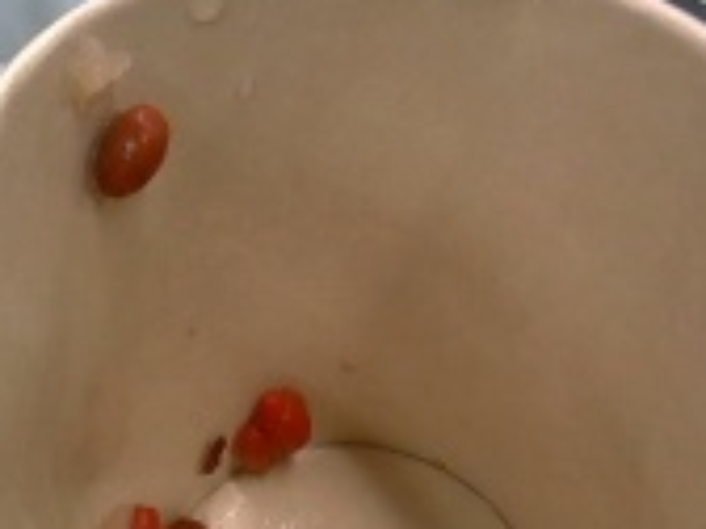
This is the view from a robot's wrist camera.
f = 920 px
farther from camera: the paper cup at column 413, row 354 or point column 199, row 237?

The paper cup at column 413, row 354

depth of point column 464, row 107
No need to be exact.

11 centimeters

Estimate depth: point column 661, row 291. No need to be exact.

10 centimeters

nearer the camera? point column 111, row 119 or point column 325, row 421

Point column 111, row 119

